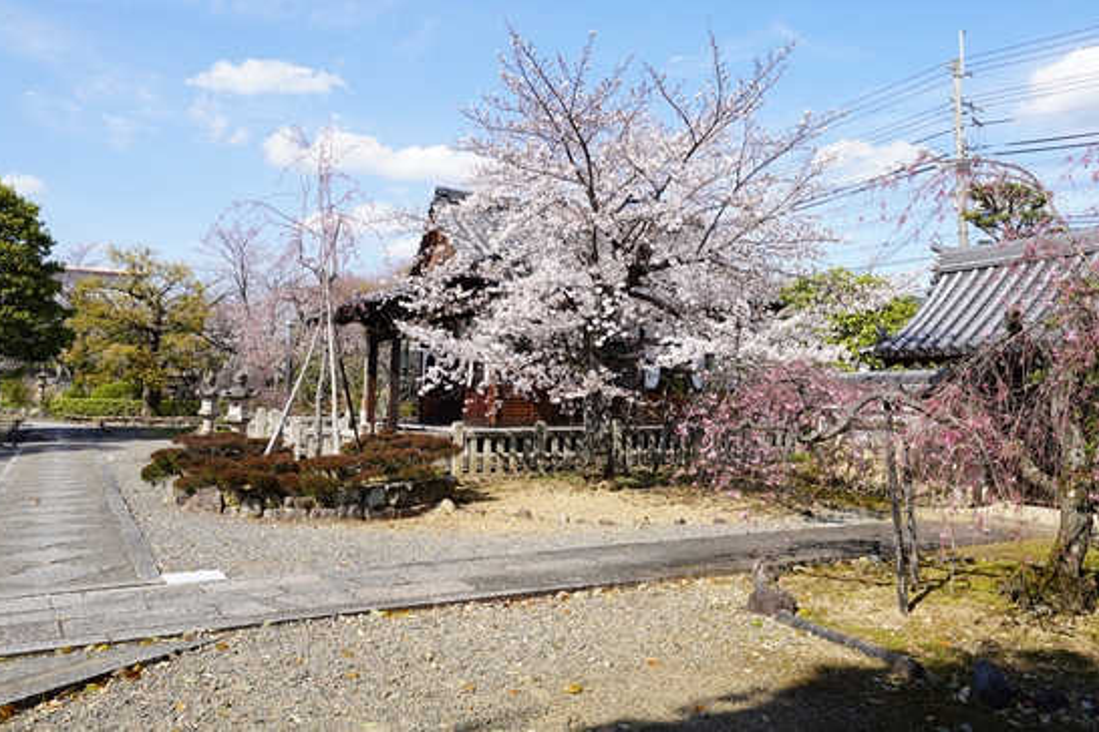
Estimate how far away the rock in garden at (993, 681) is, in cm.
505.3
